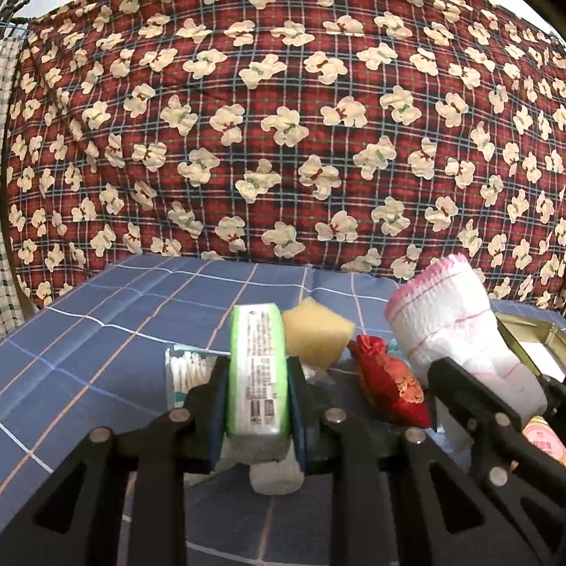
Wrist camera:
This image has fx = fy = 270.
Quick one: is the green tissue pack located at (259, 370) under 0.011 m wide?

Nope

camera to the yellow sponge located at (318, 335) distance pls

23.1 cm or so.

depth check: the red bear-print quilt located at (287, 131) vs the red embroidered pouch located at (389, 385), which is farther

That's the red bear-print quilt.

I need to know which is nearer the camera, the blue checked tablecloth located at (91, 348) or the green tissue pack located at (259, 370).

It looks like the green tissue pack is nearer.

